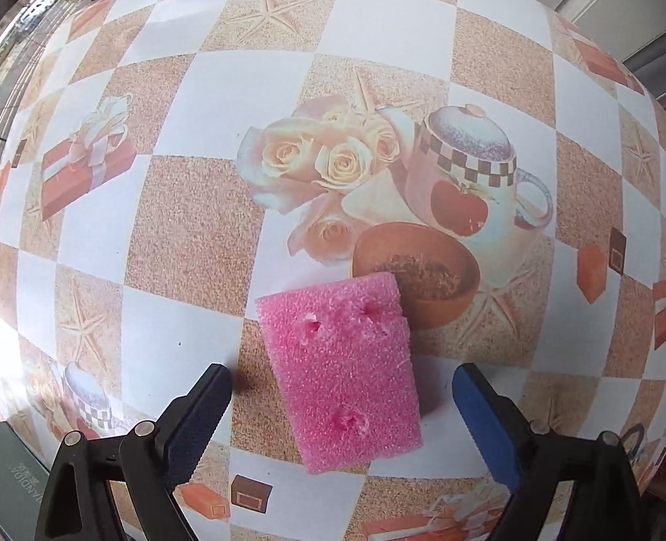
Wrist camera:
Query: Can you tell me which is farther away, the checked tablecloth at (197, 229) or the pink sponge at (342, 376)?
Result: That would be the checked tablecloth.
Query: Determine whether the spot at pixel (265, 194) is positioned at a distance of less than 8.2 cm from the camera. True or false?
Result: false
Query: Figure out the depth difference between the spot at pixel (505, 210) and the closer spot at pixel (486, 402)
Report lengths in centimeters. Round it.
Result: Looks like 3 cm.
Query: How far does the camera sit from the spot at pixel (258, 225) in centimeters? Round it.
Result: 11 cm.
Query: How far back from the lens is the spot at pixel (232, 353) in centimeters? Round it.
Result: 11 cm or so.
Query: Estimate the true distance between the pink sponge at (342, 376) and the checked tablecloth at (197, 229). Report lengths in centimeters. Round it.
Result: Roughly 8 cm.
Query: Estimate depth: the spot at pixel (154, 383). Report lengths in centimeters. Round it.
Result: Roughly 11 cm.
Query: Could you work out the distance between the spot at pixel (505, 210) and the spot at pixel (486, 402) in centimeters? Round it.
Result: Around 8 cm.
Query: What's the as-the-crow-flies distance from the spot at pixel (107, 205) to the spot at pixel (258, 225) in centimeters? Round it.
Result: I'd say 9 cm.
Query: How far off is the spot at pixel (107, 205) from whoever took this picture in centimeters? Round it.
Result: 11 cm, roughly.
